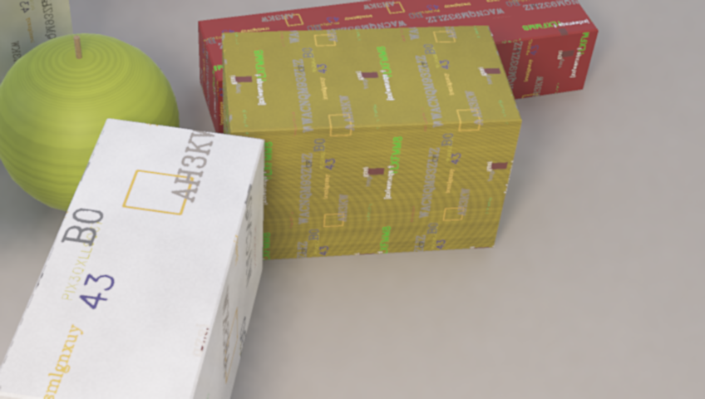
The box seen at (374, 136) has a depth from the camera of 45.5 centimeters.
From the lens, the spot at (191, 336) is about 37.2 centimeters away.
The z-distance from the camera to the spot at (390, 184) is 47.5 centimeters.
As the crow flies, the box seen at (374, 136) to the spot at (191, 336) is 12.4 centimeters.
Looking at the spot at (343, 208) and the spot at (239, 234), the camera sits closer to the spot at (239, 234).
